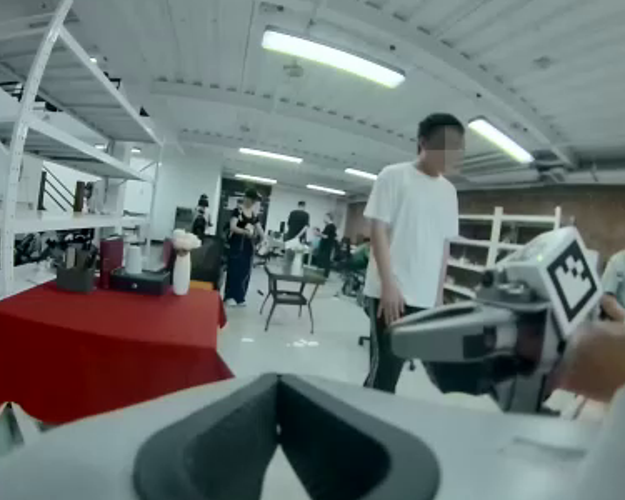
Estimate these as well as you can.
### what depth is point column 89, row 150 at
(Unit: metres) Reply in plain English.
The depth of point column 89, row 150 is 1.00 m.

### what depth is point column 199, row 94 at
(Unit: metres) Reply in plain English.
The depth of point column 199, row 94 is 2.80 m.

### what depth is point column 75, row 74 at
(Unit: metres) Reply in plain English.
The depth of point column 75, row 74 is 0.85 m.

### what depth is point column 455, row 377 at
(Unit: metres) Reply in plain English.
The depth of point column 455, row 377 is 0.22 m.

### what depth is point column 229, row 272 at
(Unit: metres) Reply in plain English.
The depth of point column 229, row 272 is 3.11 m.

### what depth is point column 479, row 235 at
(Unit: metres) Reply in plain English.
The depth of point column 479, row 235 is 4.08 m.

